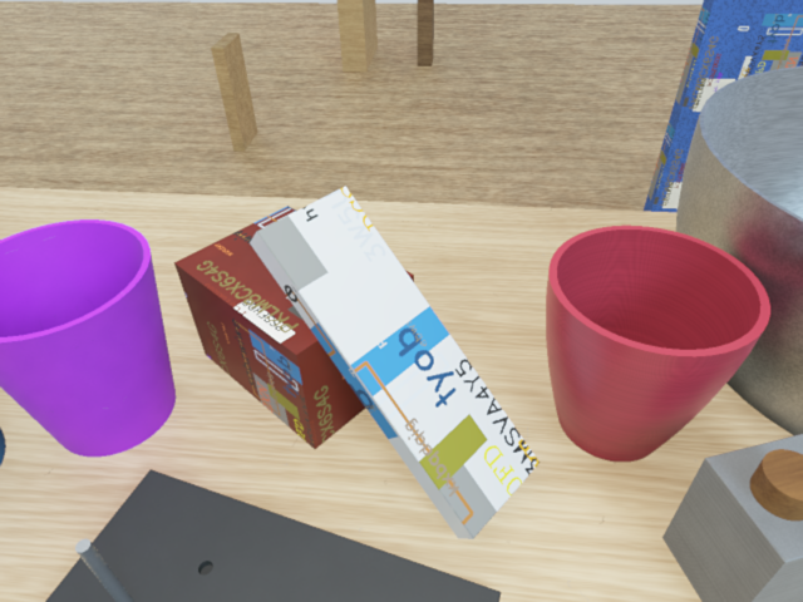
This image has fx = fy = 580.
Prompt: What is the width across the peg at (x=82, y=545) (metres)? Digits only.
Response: 0.005

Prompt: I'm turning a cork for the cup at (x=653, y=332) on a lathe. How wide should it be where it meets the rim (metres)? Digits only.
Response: 0.082

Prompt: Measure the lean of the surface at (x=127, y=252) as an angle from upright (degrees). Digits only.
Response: 8

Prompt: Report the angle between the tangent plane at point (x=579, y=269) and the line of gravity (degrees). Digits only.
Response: 6

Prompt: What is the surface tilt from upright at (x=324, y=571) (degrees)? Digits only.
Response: 90

